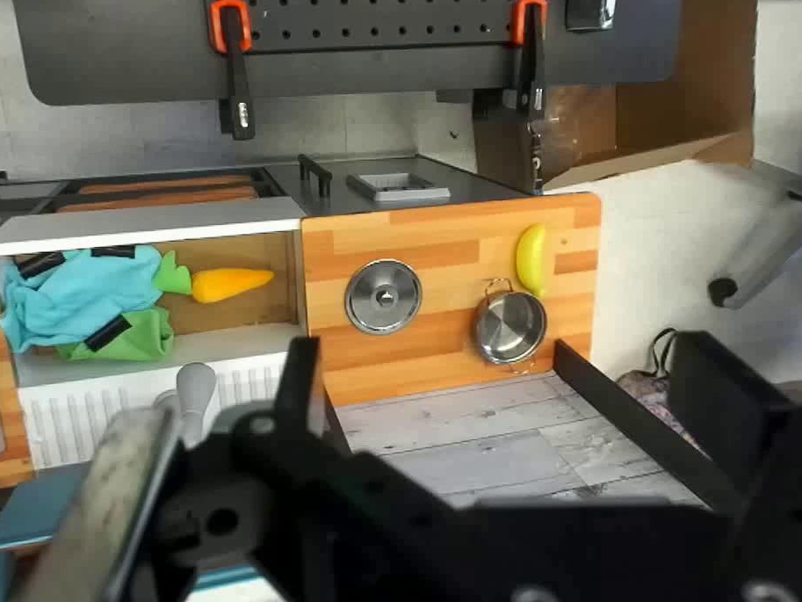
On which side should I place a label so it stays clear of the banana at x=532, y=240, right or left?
Left.
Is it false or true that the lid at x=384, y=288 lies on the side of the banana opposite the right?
True.
